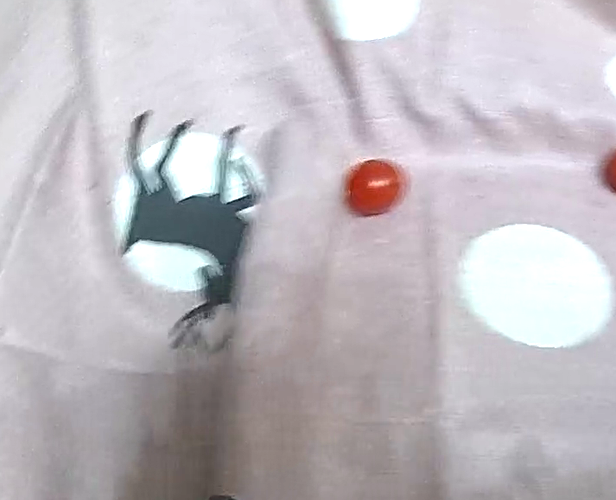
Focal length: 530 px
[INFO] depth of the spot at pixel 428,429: 173 mm.
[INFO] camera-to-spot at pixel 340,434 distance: 174 mm.
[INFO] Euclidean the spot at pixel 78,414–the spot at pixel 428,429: 135 mm.
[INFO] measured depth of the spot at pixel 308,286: 195 mm.
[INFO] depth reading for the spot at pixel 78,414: 186 mm.
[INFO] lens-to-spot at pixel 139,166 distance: 226 mm.
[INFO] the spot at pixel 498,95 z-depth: 259 mm.
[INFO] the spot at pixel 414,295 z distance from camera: 216 mm.
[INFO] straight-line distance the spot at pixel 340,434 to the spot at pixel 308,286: 55 mm.
